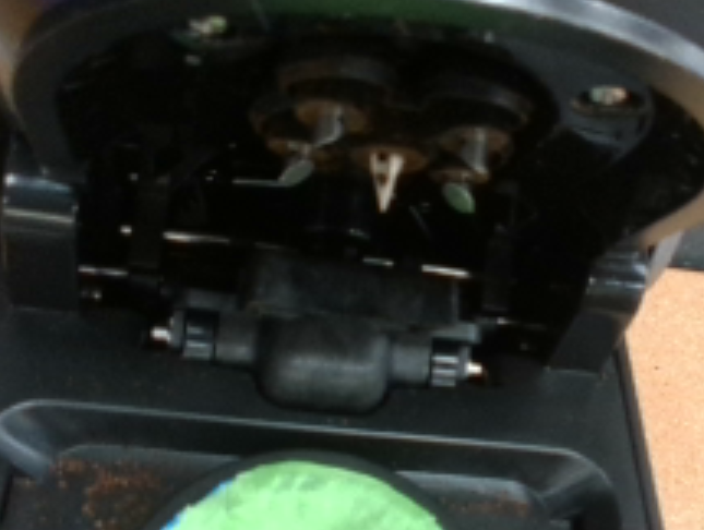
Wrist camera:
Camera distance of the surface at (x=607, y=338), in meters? About 0.177 meters.
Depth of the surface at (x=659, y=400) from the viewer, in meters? The depth is 0.530 meters.
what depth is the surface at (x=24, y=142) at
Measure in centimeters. About 15.3 centimeters from the camera.
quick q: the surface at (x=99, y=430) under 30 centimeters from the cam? yes
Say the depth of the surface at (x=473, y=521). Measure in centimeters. Estimated at 17.1 centimeters.
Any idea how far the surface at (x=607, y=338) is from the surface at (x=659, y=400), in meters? I get 0.377 meters.
